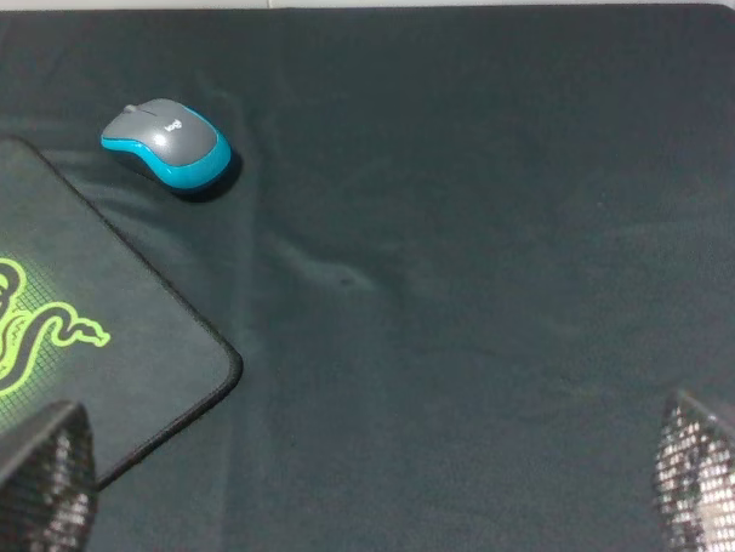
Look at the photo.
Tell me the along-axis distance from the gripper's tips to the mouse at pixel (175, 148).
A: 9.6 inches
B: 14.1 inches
B
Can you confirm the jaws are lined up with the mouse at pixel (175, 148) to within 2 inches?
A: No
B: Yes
A
